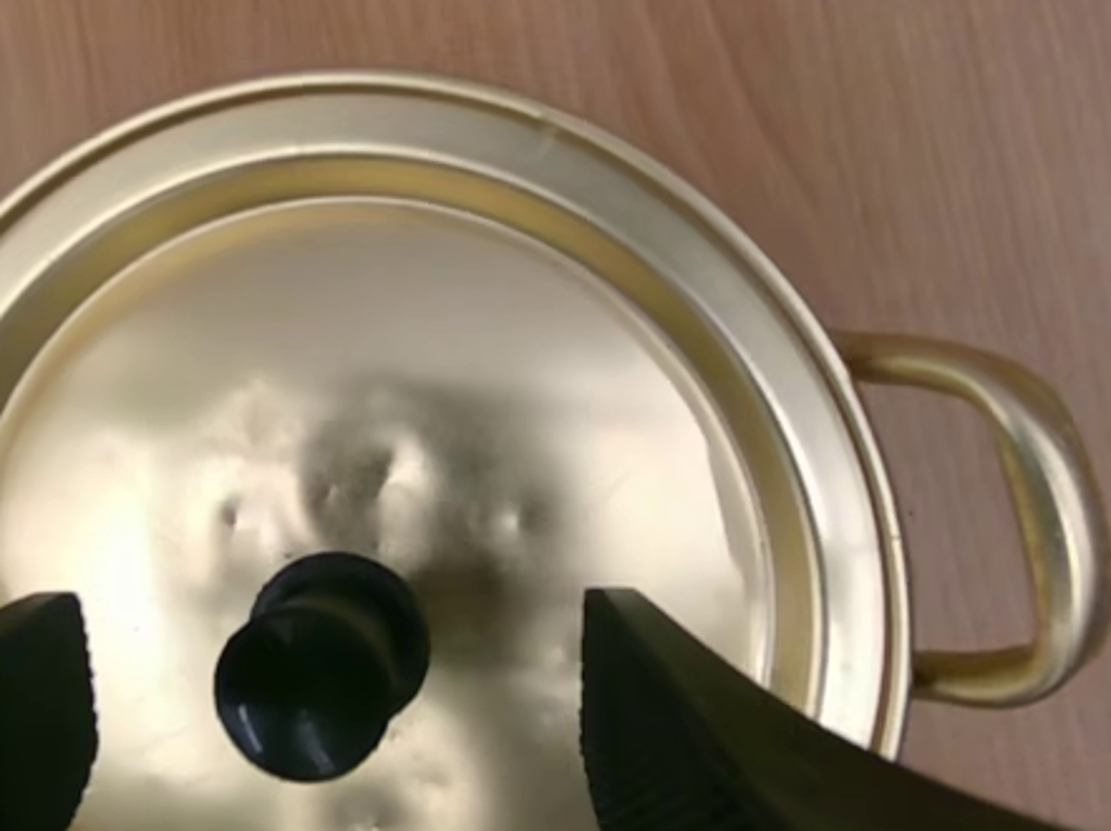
Question: Horizontally in the image, is the lidded pot at (1029, 507) on the left or the right of the gold lid at (376, 356)?
[1] right
[2] left
Answer: [1]

Question: Is the width of the black knob at (326, 663) small enough for fingers that open to 1 centimeter?
[1] Yes
[2] No
Answer: [2]

Question: In the picture, would the black knob at (326, 663) be moved right or left to get to the lidded pot at (1029, 507)?
[1] left
[2] right
Answer: [2]

Question: As seen in the frame, should the gold lid at (376, 356) be carried up or down to reach the black knob at (326, 663)?
[1] down
[2] up
Answer: [1]

